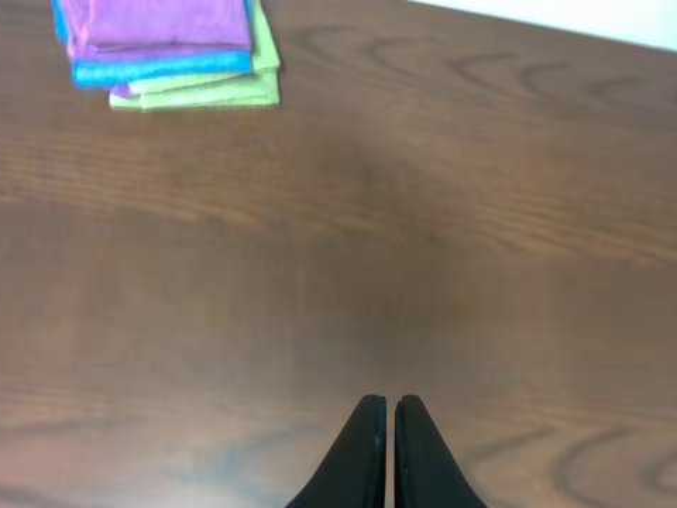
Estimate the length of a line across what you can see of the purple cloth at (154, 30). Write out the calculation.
Real size ≈ 15.6 cm
Opposite edges: (69, 30), (248, 30)
Size in the image = 248 − 69 = 179 px
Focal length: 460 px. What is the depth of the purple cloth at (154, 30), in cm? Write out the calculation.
Distance = focal length × real size / size in the image = 460 × 15.6 / 179 = 40.1 cm
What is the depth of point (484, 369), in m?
0.438
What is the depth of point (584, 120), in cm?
58.6
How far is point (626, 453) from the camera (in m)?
0.434
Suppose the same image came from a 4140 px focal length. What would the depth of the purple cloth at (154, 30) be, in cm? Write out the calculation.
Distance = focal length × real size / size in the image = 4140 × 15.6 / 179 = 360.8 cm
